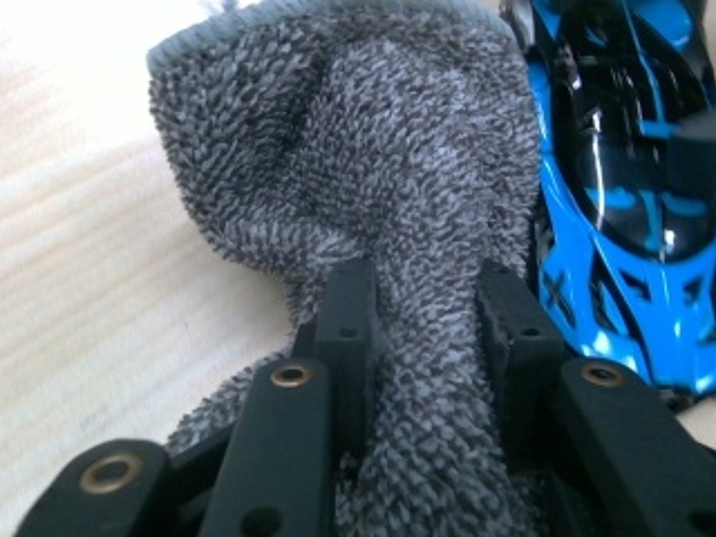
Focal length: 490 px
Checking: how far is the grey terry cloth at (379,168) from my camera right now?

8.9 cm.

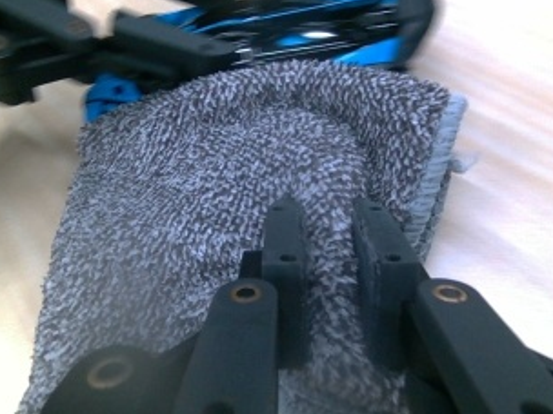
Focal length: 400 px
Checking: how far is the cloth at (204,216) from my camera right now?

9.5 cm.

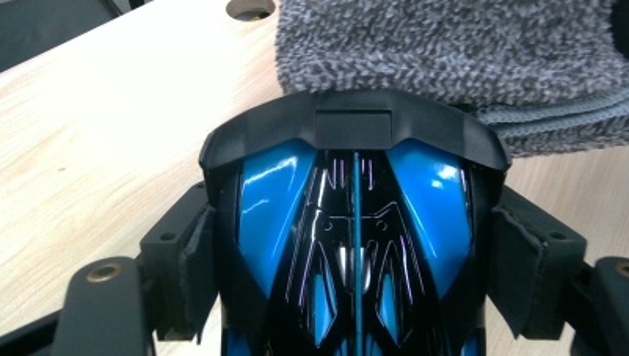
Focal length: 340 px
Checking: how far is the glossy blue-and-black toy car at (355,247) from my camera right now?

7.2 cm.

